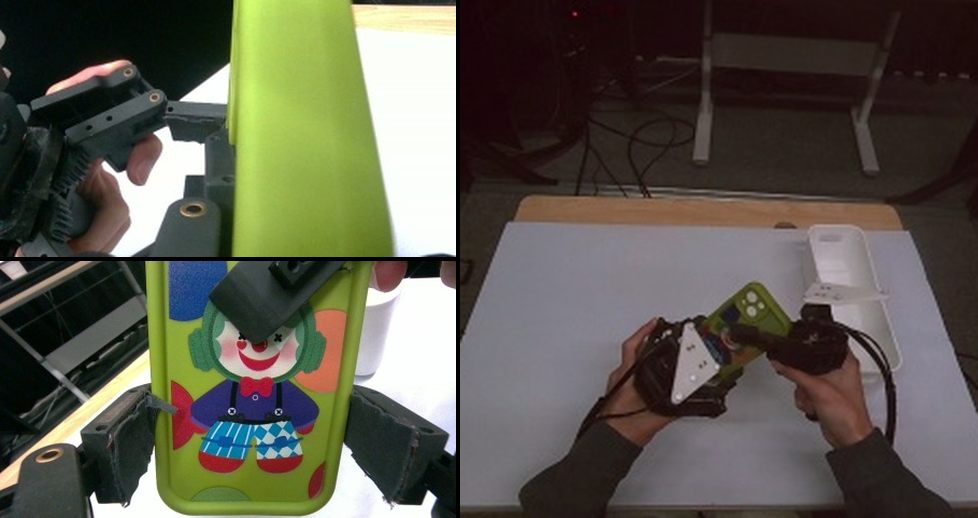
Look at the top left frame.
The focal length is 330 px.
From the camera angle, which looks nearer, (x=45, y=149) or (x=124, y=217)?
(x=45, y=149)

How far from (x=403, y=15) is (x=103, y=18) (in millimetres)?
847

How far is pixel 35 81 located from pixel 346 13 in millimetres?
1071

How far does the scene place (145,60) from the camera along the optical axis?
3.733 ft

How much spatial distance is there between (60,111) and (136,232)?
24.0 cm

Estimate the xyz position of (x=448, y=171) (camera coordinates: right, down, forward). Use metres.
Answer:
(0.173, 0.034, 0.271)

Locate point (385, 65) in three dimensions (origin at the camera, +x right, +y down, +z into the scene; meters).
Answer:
(0.185, -0.074, 0.405)

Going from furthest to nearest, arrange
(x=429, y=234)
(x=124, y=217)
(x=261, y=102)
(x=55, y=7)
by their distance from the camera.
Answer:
(x=55, y=7), (x=429, y=234), (x=124, y=217), (x=261, y=102)

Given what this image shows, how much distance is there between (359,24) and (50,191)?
51.9 centimetres

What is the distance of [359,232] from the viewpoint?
0.175 ft

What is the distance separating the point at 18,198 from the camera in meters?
0.125

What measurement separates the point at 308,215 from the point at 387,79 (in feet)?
1.232

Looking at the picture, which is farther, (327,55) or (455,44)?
(455,44)

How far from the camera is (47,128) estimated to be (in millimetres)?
150

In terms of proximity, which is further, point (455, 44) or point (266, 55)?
point (455, 44)

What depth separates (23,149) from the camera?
0.447 ft

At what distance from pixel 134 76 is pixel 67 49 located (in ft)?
3.149

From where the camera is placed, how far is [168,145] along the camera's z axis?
0.460 meters

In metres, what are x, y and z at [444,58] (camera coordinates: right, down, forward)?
(0.233, -0.076, 0.375)

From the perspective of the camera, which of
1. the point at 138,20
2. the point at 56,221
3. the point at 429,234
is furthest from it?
the point at 138,20

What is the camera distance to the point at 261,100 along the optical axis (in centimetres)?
6.3

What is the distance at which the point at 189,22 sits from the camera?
1.199 meters

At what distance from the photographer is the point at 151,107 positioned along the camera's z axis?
149 mm
